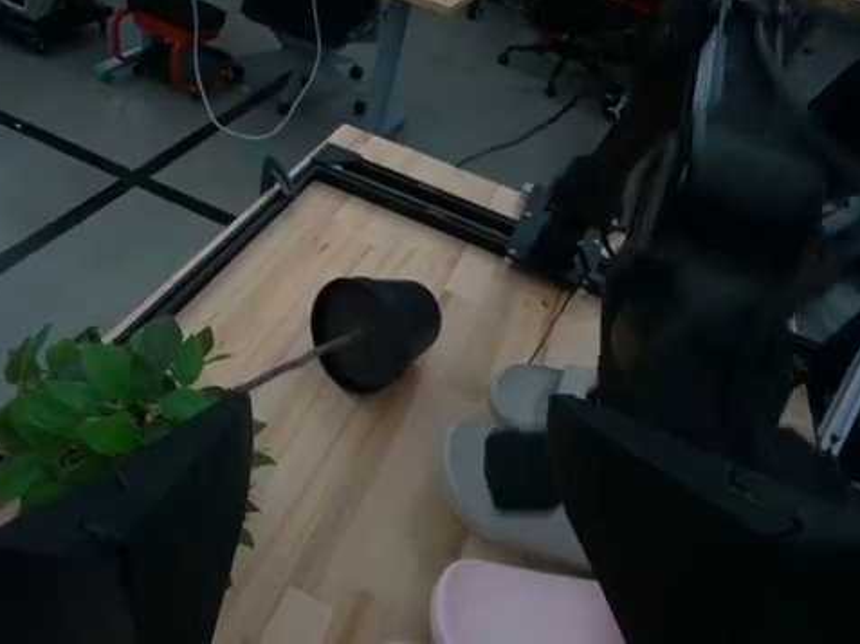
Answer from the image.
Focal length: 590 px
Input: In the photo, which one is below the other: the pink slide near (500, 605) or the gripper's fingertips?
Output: the pink slide near (500, 605)
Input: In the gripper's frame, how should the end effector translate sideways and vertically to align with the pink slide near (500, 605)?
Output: right by 97 mm and down by 277 mm
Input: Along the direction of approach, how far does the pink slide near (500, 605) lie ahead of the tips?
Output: approx. 229 mm
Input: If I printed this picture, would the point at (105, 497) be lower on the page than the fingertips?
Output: yes
